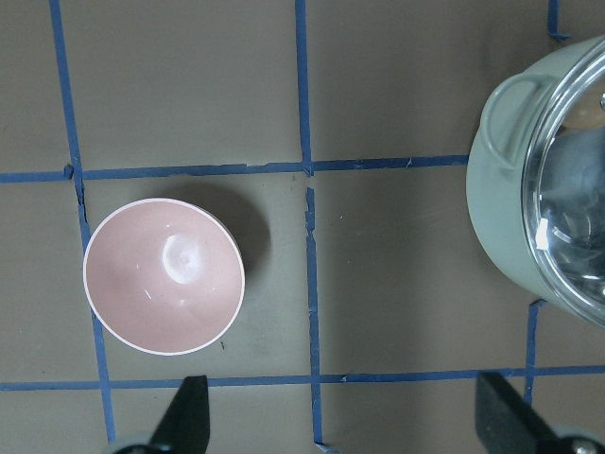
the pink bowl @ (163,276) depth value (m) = 0.460
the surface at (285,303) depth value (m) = 0.477
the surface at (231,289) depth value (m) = 0.433
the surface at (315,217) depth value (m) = 0.459
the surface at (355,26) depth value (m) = 0.423
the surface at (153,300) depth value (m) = 0.456
